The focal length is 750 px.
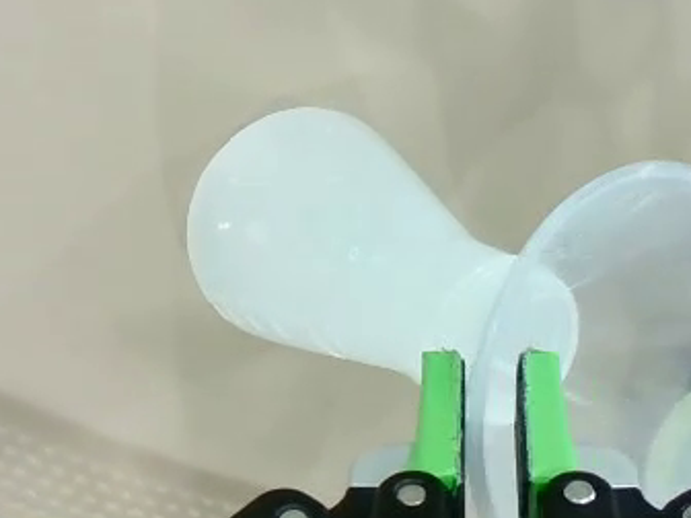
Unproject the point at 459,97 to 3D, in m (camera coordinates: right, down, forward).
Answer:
(0.056, -0.080, 0.360)

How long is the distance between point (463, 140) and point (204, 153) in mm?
132

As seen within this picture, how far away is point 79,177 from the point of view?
29.4 cm

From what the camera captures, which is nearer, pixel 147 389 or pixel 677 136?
pixel 147 389

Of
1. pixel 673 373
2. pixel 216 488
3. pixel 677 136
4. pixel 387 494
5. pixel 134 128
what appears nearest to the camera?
pixel 387 494

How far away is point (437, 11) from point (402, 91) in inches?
1.71

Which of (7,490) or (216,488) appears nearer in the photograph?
(7,490)

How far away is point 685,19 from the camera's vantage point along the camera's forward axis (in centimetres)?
41.3

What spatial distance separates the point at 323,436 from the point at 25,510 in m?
0.156

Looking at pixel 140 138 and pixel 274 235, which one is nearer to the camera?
pixel 140 138

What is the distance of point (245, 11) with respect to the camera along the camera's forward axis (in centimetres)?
30.5

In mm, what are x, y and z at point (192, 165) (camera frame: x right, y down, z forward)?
(-67, -39, 314)

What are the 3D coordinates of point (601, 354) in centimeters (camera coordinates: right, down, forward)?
(6.6, 2.5, 18.4)

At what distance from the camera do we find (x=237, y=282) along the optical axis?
1.091 feet

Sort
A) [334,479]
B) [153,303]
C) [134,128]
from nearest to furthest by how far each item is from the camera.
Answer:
1. [134,128]
2. [153,303]
3. [334,479]

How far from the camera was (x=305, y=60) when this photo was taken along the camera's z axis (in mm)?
323

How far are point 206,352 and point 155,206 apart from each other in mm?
72

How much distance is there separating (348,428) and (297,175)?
137mm

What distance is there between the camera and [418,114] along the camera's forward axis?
1.157 ft

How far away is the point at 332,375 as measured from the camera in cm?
37.0

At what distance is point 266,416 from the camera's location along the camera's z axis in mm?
359

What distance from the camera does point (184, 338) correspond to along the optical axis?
0.332 m

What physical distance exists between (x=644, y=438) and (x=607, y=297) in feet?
0.136
